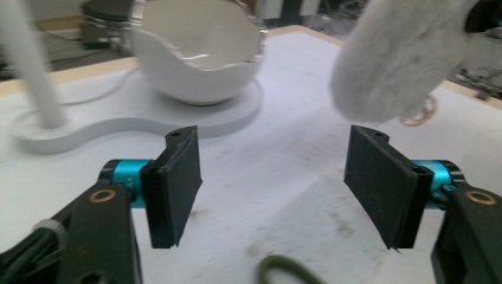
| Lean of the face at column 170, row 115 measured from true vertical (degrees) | 88 deg |
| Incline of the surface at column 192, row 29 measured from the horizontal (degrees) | 88 deg |
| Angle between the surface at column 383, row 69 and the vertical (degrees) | 16 deg |
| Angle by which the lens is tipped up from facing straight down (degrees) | 52 deg |
